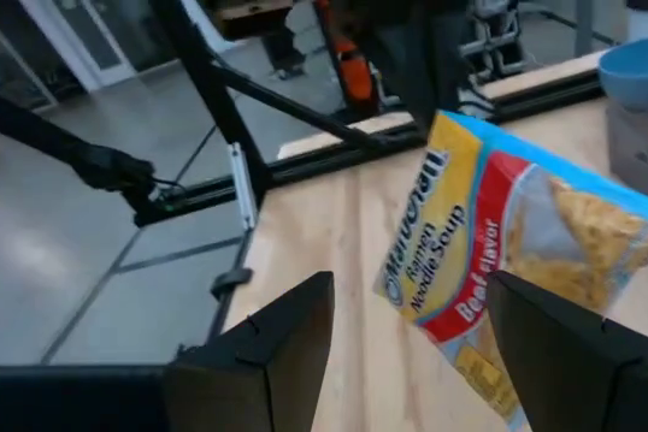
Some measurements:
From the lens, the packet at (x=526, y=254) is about 15.1 cm away.
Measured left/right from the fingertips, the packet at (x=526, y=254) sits 5.0 cm right.
